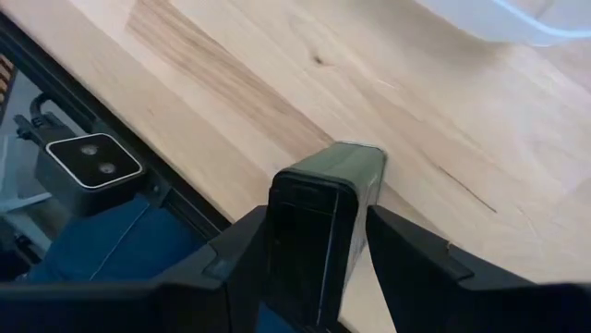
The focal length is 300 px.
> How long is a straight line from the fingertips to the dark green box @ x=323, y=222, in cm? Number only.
0.7
